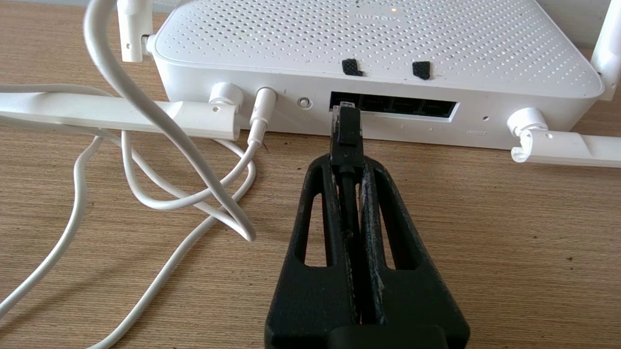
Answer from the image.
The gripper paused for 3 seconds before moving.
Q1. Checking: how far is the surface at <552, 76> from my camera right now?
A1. 0.152 m.

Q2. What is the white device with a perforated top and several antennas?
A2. A wireless router

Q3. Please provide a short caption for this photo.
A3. Black gripper approaching equipment on a wooden surface

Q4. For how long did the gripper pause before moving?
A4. 3 seconds

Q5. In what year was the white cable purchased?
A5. The photo does not show when the white cable was purchased.

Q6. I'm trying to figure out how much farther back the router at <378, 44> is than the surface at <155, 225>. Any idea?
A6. 0.024 m.

